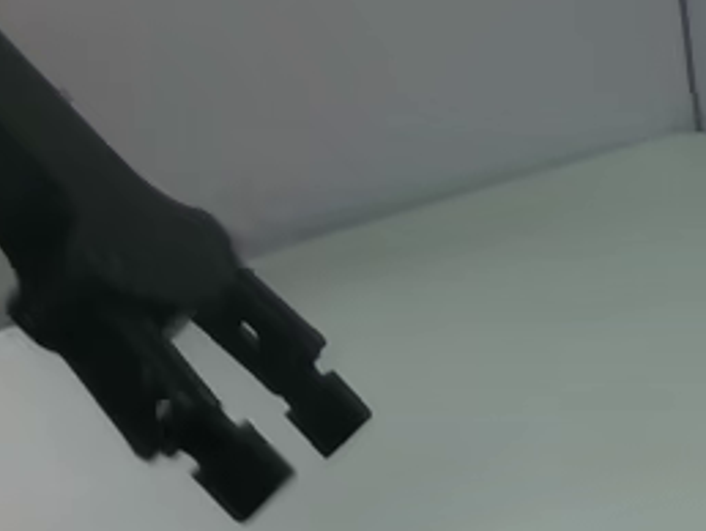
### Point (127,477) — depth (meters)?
From the lens, point (127,477) is about 0.694 meters away.

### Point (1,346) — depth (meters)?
From the lens, point (1,346) is about 0.862 meters away.

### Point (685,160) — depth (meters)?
From the lens, point (685,160) is about 0.895 meters away.

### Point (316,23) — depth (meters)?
From the lens, point (316,23) is about 0.868 meters away.

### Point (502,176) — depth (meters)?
From the lens, point (502,176) is about 0.923 meters away.

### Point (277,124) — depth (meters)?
From the lens, point (277,124) is about 0.884 meters away.

